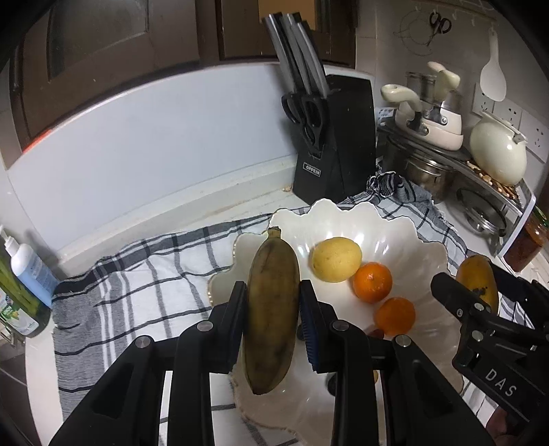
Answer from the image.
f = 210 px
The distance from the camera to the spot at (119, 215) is 11.5 inches.
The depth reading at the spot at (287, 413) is 4.9 inches.
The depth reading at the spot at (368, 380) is 1.8 inches.
